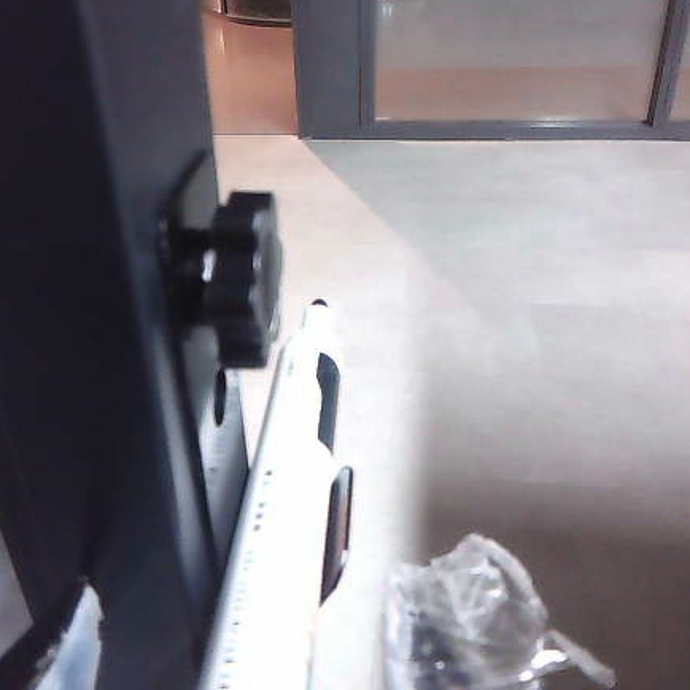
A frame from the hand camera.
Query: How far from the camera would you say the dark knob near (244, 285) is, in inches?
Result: 3 in or so.
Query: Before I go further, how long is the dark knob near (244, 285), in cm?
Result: 2 cm.
